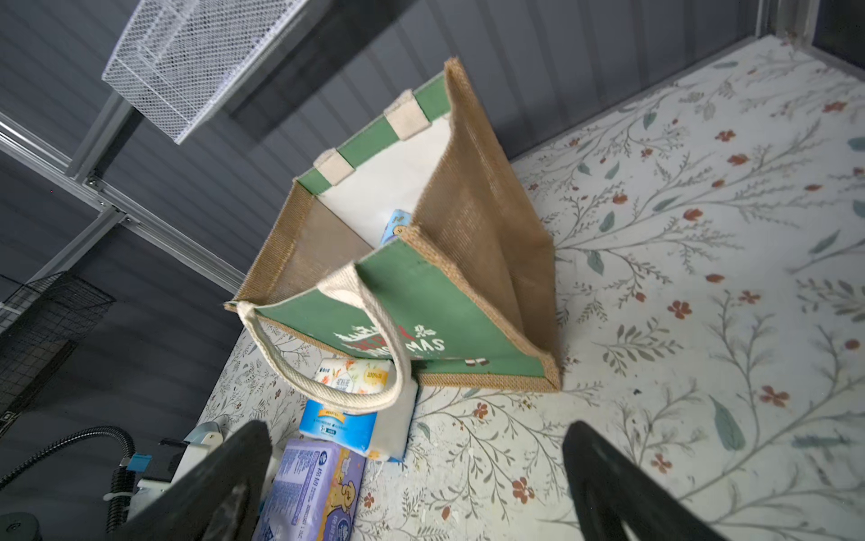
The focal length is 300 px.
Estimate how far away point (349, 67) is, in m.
0.486
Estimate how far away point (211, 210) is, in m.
0.731
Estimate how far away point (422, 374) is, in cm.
39.5
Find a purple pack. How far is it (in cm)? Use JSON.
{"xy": [311, 506], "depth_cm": 31.4}
